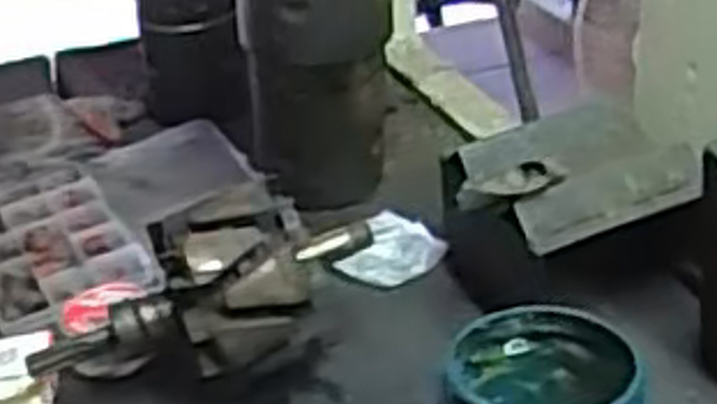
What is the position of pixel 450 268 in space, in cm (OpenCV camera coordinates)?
(5.8, 4.2, 84.5)

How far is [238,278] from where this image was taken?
696 millimetres

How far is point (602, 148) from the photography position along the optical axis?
2.601ft

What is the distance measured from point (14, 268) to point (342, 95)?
239 mm

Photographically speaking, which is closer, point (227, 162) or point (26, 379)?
point (26, 379)

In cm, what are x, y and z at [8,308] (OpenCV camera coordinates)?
(-21.6, 6.5, 82.4)

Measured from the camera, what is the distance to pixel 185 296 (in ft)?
2.285

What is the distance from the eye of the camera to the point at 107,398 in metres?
0.757

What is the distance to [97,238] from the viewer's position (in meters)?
0.870

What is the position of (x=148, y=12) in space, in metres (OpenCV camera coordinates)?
(-0.169, -0.152, 1.079)

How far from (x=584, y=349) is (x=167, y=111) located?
0.494 meters

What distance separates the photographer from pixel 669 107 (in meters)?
1.010

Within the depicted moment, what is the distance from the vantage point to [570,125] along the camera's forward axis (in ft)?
2.641

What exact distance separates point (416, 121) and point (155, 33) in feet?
0.721

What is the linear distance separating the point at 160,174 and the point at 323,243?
0.231 metres

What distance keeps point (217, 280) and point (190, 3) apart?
16.47 inches

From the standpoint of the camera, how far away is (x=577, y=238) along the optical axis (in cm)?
74.0

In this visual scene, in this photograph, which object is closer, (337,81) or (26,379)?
(26,379)

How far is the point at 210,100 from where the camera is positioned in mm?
1035

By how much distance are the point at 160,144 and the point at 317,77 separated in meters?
0.174
